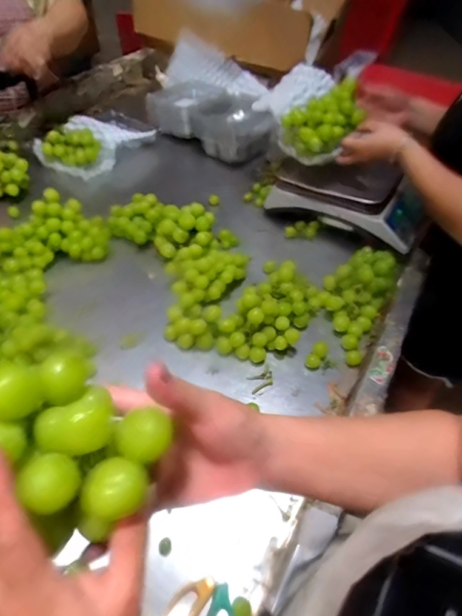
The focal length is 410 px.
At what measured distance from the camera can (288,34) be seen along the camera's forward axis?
1124 millimetres

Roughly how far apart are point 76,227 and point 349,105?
22.64 inches

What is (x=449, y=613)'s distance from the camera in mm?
171

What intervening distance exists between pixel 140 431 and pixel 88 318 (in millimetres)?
574

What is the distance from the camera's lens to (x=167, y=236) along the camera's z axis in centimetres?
80.1

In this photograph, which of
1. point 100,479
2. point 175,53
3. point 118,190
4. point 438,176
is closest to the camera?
point 100,479

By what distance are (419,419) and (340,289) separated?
1.491 ft

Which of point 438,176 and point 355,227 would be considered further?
point 355,227

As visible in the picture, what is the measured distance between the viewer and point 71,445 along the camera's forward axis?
19.6 centimetres

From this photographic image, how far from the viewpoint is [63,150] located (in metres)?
0.975

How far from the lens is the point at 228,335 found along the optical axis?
66.2cm

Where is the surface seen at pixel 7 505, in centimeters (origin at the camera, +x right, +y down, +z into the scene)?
(-9.6, 8.5, 17.4)

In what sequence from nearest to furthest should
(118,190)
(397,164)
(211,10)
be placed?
1. (397,164)
2. (118,190)
3. (211,10)

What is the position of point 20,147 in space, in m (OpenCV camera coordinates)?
(-0.561, -0.430, 1.084)

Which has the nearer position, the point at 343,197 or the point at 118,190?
the point at 343,197

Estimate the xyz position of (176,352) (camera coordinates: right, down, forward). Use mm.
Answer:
(-93, 75, 686)

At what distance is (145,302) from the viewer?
75.6cm

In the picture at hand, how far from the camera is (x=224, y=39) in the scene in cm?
129.1

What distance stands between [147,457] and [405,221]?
0.810 metres

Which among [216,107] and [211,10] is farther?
[211,10]

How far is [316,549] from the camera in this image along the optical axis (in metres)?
0.425

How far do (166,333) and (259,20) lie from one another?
0.986 metres

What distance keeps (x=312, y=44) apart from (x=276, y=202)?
62.7 centimetres
